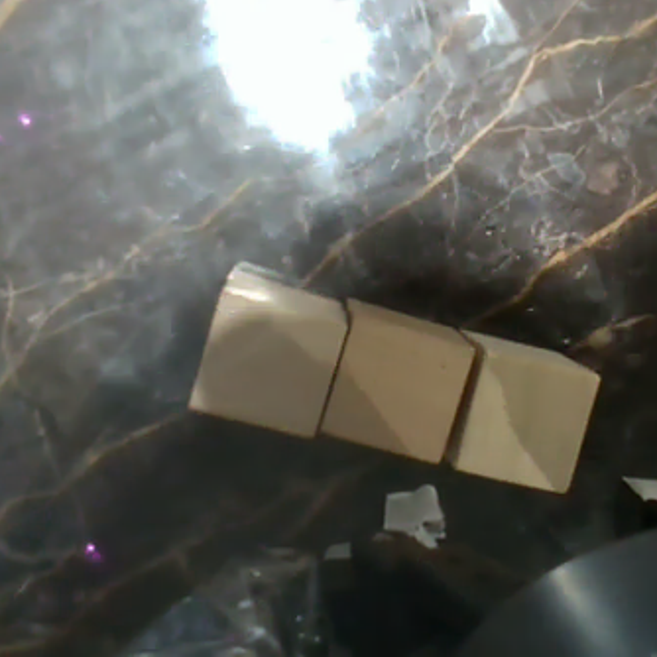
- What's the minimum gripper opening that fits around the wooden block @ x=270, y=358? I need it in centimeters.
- Somewhere near 2.9 centimetres.
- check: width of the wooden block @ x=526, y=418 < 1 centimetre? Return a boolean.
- false
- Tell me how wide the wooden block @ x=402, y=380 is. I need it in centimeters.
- Around 2.9 centimetres, I'd say.
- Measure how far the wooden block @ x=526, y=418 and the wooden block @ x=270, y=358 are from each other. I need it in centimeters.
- Roughly 6.2 centimetres in a straight line.
